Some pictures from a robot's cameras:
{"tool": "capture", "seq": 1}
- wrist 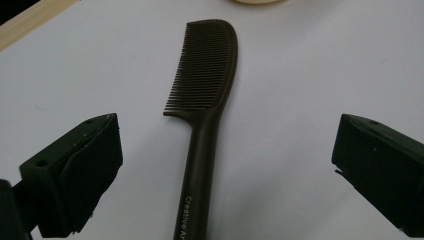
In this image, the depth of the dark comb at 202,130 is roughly 0.151m.
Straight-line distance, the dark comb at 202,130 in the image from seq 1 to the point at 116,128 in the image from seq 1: 0.070m.
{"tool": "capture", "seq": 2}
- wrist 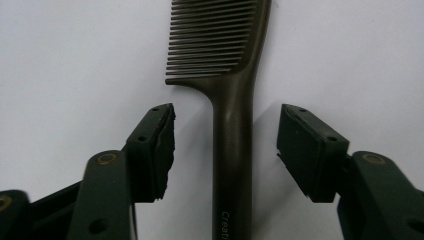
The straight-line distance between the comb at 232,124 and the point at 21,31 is 0.149m.
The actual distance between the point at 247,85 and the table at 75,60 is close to 0.107m.
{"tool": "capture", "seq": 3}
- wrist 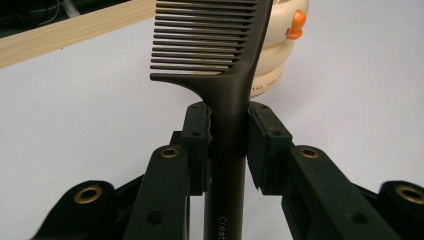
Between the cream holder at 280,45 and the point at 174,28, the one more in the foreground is the point at 174,28.
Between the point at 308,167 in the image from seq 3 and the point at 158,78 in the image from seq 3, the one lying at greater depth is the point at 158,78 in the image from seq 3.
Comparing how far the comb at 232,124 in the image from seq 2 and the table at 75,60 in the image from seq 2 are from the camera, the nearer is the comb.
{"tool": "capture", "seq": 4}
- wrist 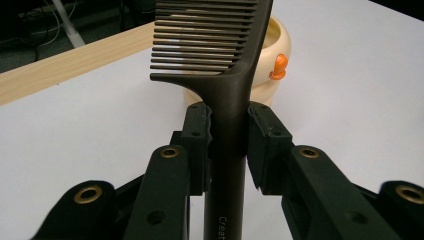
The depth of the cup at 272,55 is 0.174m.
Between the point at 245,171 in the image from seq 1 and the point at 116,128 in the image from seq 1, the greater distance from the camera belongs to the point at 245,171 in the image from seq 1.
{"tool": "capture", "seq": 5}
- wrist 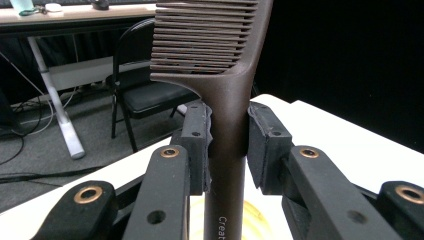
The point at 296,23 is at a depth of 1.171m.
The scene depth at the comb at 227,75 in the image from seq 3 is 0.093m.
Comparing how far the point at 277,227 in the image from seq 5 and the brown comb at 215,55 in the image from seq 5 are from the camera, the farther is the point at 277,227 in the image from seq 5.
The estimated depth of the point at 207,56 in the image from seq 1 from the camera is 0.183m.
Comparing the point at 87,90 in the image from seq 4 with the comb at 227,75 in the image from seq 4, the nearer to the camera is the comb at 227,75 in the image from seq 4.
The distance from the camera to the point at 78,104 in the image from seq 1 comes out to 0.192m.
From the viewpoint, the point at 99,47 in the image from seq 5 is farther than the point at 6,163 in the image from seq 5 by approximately 0.496m.
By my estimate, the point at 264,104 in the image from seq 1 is 0.164m from the camera.
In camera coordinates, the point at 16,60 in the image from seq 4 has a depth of 1.287m.
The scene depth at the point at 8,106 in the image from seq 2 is 0.141m.
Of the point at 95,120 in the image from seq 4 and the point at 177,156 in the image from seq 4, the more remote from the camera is the point at 95,120 in the image from seq 4.
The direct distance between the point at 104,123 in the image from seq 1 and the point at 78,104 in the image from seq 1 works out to 0.134m.
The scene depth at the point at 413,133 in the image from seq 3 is 0.223m.
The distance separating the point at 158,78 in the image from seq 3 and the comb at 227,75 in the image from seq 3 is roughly 0.030m.
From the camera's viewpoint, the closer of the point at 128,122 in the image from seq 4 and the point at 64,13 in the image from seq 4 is the point at 128,122 in the image from seq 4.
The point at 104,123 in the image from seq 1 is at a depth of 0.083m.
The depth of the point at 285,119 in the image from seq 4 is 0.256m.
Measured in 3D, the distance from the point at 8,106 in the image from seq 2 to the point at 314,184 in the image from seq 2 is 0.183m.
